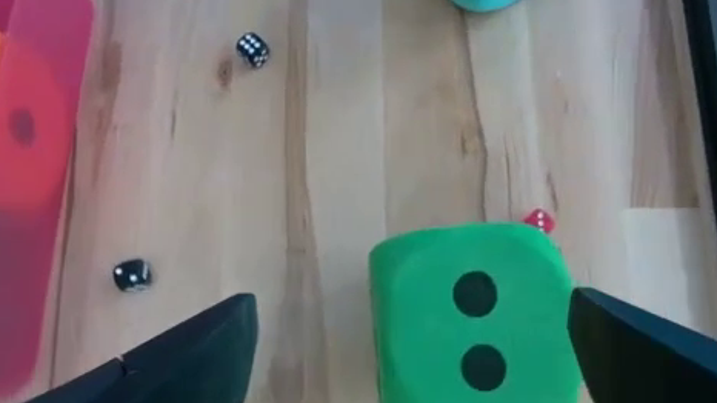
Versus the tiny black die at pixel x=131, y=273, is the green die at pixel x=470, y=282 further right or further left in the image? right
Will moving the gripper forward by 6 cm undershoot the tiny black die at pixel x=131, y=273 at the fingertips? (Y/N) Y
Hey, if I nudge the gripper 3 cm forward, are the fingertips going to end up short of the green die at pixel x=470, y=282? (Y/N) Y
